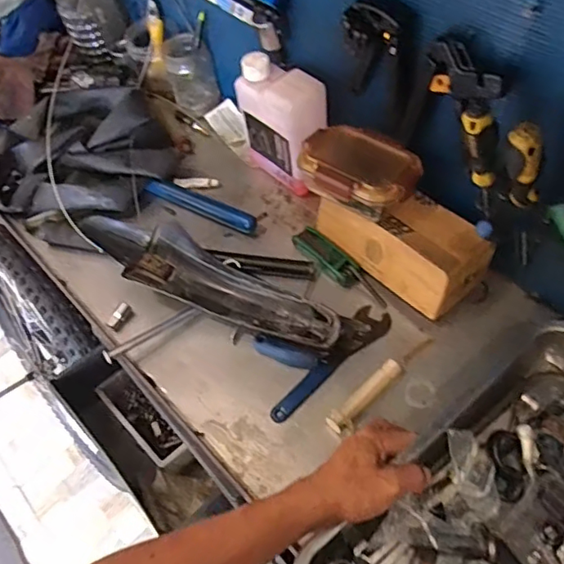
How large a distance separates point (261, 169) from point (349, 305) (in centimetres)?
27.4

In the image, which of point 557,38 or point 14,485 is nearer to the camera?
point 557,38

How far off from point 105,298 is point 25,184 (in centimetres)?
22.2

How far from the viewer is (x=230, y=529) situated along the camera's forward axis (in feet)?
1.407

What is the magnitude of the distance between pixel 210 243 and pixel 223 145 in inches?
7.75

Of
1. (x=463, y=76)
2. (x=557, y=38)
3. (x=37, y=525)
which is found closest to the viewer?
(x=557, y=38)

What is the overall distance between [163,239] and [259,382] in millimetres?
237

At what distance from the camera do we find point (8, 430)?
5.025ft

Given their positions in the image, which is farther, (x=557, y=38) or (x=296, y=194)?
(x=296, y=194)

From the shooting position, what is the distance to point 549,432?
55.1 cm

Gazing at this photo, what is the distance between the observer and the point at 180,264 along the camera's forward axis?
73.8 centimetres

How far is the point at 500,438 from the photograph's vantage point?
0.538 meters

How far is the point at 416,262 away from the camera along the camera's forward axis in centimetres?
63.8

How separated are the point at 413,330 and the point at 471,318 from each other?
0.249 ft

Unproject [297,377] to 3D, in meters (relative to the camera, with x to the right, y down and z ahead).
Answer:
(0.019, 0.115, 0.658)

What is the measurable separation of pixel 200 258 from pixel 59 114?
1.311 ft

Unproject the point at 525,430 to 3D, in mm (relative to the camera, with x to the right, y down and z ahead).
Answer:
(239, 146, 534)

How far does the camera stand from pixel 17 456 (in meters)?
1.513

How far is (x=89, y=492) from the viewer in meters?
1.453

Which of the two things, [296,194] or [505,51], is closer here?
[505,51]

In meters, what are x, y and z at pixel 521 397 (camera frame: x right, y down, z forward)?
(0.255, 0.123, 0.581)

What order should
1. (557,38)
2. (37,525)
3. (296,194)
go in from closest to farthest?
(557,38) → (296,194) → (37,525)

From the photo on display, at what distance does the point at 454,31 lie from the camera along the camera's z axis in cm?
53.5
